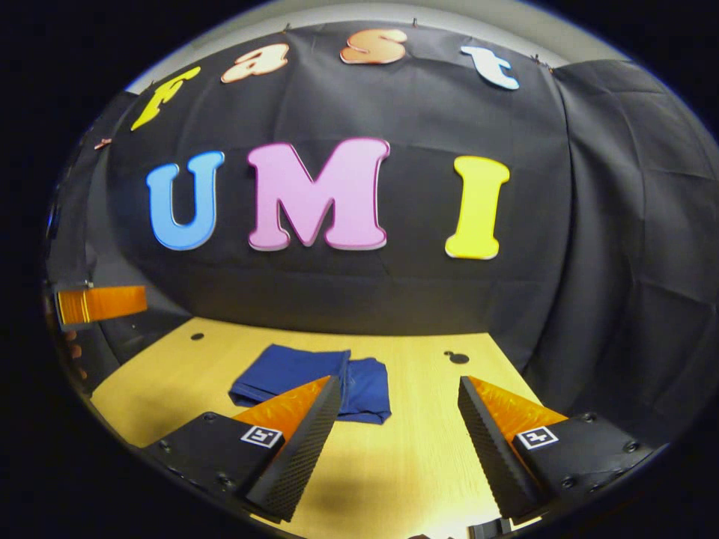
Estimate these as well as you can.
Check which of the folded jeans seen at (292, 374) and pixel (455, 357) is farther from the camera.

pixel (455, 357)

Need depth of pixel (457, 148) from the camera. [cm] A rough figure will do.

52 cm

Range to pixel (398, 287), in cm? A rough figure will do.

62 cm

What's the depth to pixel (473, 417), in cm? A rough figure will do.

9 cm

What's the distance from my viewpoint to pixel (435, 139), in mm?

516 mm

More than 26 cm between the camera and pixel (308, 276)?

yes

